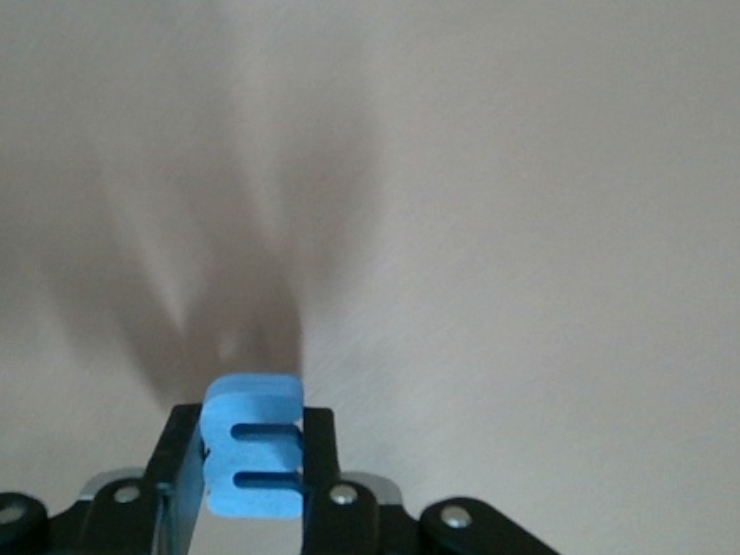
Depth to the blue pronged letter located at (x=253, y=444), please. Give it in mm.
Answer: I'd estimate 143mm.
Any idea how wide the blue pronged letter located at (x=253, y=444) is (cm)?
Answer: The blue pronged letter located at (x=253, y=444): about 2.2cm.
